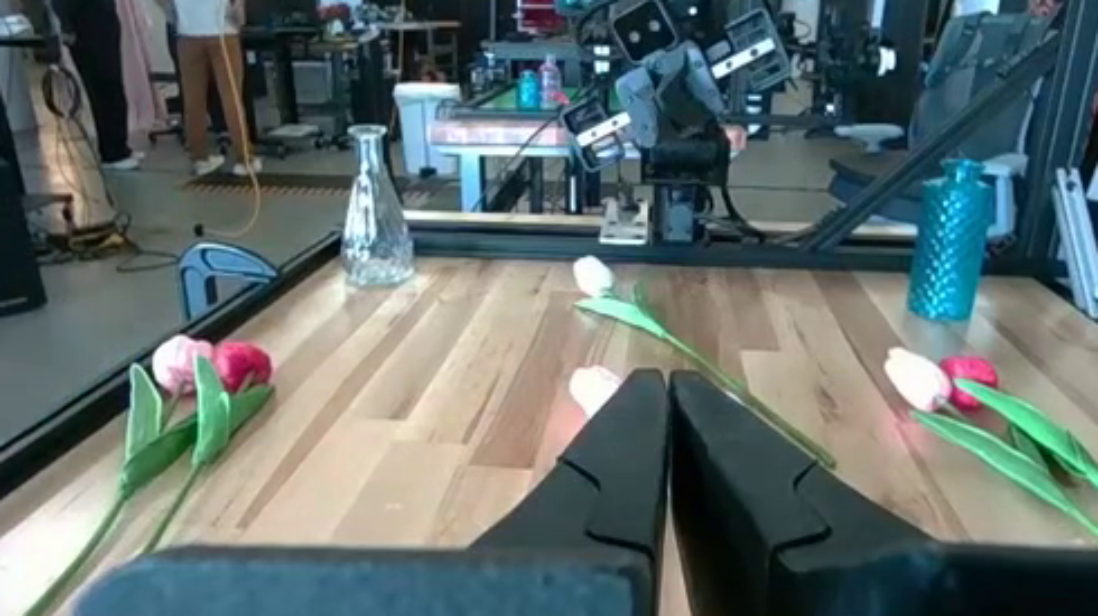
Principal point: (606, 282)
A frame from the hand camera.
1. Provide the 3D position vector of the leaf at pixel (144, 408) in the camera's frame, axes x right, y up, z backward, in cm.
(-27.8, -7.7, -43.4)
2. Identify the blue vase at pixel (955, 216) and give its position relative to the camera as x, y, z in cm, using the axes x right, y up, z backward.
(29.3, 5.5, -60.3)
